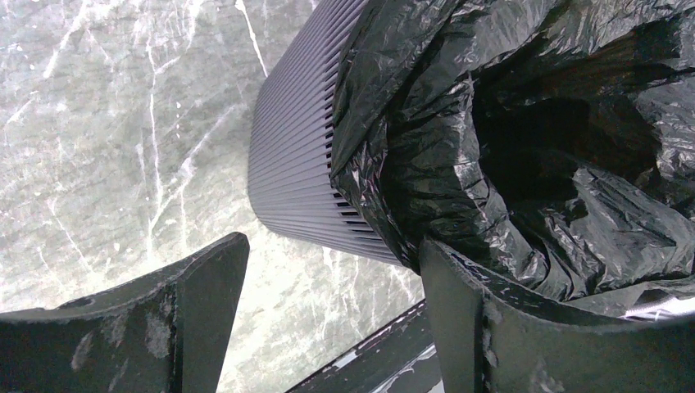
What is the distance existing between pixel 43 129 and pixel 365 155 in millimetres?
313

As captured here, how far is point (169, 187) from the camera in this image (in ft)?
1.110

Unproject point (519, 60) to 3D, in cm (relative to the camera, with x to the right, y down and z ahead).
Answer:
(12.6, -10.1, 25.7)

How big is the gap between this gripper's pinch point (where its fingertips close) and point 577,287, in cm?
10.8

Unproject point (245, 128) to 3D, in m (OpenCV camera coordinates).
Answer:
(-0.109, -0.075, 0.380)

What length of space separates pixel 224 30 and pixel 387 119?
1.085ft

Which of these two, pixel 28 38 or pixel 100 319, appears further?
pixel 28 38

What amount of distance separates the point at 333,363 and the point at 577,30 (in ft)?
1.315

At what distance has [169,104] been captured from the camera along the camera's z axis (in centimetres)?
34.2

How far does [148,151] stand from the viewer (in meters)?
0.331

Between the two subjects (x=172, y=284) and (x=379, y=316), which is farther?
(x=379, y=316)

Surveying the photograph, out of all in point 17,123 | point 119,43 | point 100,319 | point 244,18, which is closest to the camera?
point 100,319

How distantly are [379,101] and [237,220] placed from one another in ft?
0.954

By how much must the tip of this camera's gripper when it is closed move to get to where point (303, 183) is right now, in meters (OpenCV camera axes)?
(-0.019, -0.026, 0.057)

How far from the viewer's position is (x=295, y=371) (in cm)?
39.4

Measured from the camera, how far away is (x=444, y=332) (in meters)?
0.110

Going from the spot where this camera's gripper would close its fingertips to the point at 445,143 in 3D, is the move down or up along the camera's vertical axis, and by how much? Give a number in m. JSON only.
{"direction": "up", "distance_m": 0.035}

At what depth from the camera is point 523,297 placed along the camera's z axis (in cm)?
8.1

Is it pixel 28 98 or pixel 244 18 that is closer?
pixel 28 98

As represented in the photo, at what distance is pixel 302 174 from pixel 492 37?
0.124 meters

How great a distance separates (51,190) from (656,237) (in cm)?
41.6

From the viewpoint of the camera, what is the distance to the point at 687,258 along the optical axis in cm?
17.6

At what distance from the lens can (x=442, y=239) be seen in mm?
127

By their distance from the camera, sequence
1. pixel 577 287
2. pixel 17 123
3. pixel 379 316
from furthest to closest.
pixel 379 316 → pixel 17 123 → pixel 577 287

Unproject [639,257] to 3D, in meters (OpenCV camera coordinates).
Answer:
(0.134, 0.027, 0.160)

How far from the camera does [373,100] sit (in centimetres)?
11.4

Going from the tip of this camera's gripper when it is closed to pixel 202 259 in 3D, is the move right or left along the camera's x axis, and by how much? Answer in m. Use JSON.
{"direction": "left", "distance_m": 0.038}
